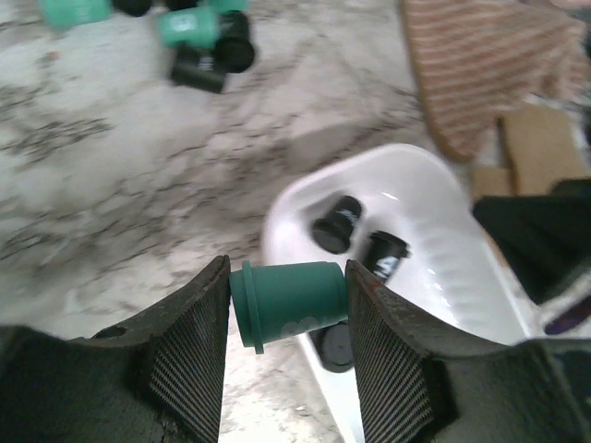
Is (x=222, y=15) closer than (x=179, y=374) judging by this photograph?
No

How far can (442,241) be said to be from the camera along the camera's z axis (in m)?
0.306

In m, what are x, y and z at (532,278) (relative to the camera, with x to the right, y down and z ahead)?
(0.138, 0.032, 0.209)

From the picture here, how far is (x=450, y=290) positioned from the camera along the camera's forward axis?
0.318 meters

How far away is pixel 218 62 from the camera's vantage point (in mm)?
284

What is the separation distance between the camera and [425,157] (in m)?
0.272

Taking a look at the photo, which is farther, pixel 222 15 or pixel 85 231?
pixel 222 15

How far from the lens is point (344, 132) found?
33.1 cm

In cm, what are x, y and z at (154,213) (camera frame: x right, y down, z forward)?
(-10.6, -0.7, 27.3)

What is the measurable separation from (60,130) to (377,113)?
0.877 ft

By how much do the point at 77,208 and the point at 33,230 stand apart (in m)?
0.031

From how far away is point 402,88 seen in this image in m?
0.359

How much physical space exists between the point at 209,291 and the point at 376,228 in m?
0.236

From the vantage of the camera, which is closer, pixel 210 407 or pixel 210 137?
pixel 210 407

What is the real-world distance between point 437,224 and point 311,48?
199 mm

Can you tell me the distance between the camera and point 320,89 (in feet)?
1.092

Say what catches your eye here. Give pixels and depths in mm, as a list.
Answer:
- teal coffee capsule (291, 303): 136 mm
- white storage basket (443, 212): 293 mm

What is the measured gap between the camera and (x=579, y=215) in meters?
0.188
